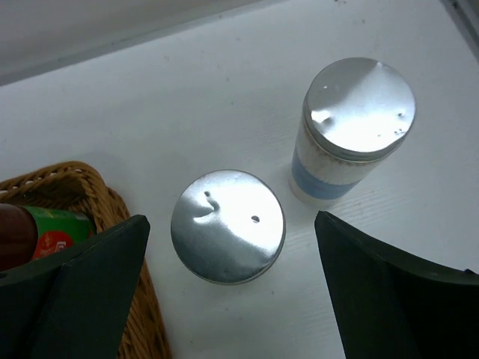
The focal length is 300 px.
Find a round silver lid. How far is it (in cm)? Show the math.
Location: (228, 227)
Edges: (171, 226), (284, 226)
Size in the image = 284 - 171 = 113 px
Real size ≈ 5.8 cm
Distance = focal length · real size / size in the image = 300 · 5.8 / 113 = 15.4 cm
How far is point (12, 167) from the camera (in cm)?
33.6
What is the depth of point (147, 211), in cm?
30.7
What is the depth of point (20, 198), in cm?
27.0
